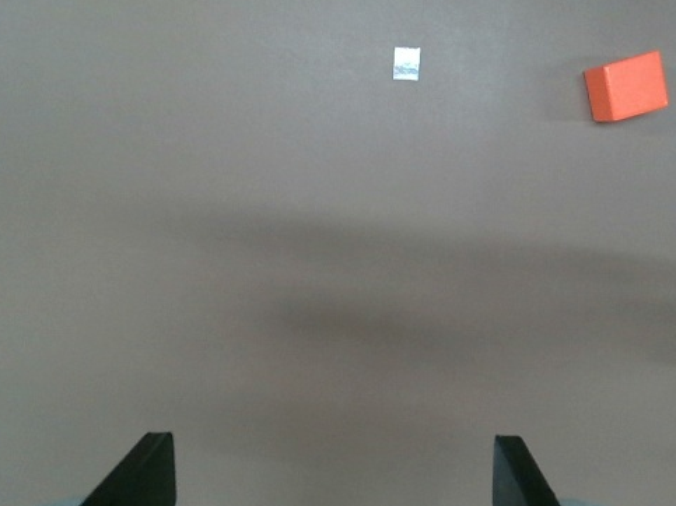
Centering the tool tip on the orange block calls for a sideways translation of 23.2 cm right.
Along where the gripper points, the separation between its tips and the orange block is 31.5 cm.
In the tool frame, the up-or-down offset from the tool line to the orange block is 16.7 cm up.
